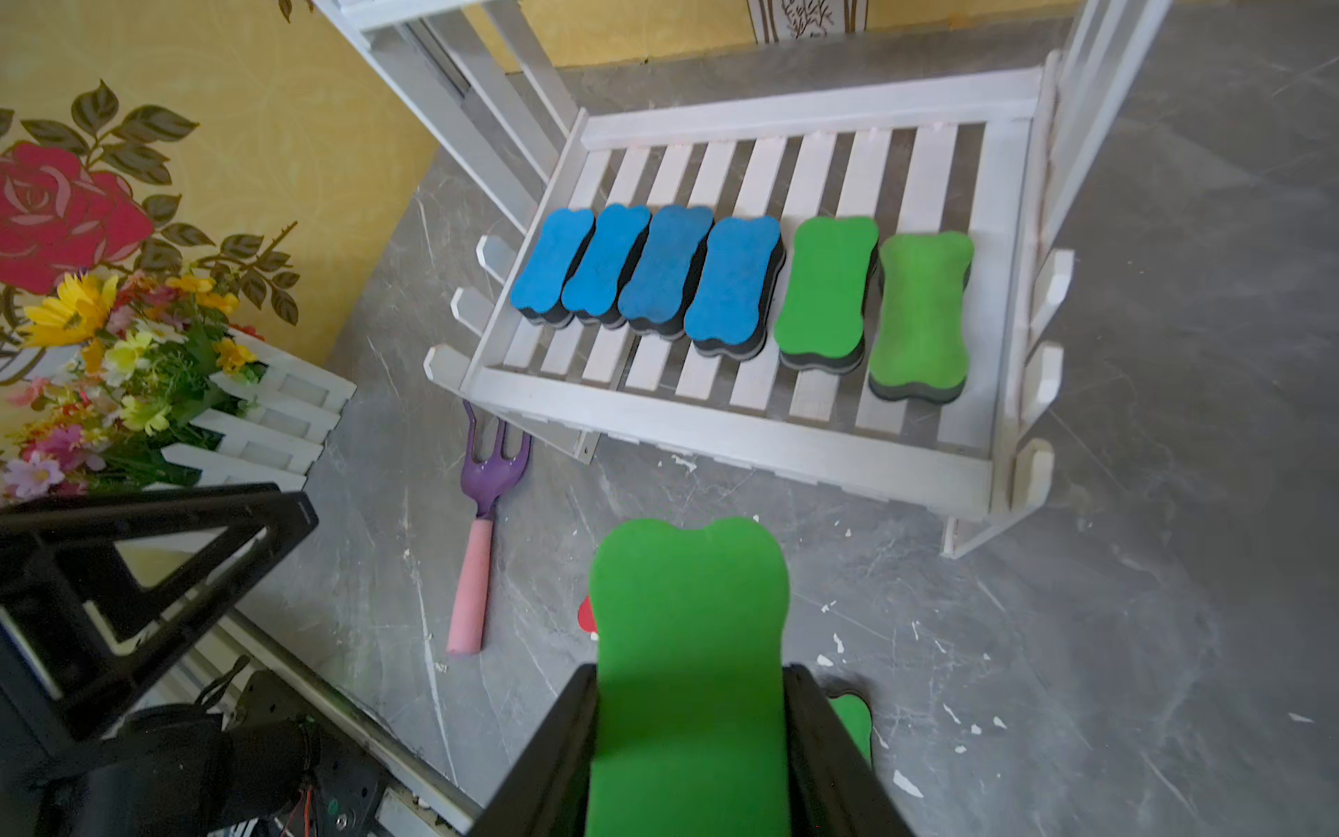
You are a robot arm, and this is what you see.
### Tell me the distance from the viewpoint to the pink handle at (471, 591). Use centimeters.
~39.2 centimetres.

### I'm trying to figure out if the purple garden fork at (490, 478) or the green eraser at (918, 358) is closer to the camera. Which?
The green eraser.

### What's the distance between the pink handle at (471, 591) and the green eraser at (918, 358), in centimeters?
~37.1 centimetres.

### What's the biggest dimension of the green eraser at (918, 358), in centimeters?
~7.0 centimetres.

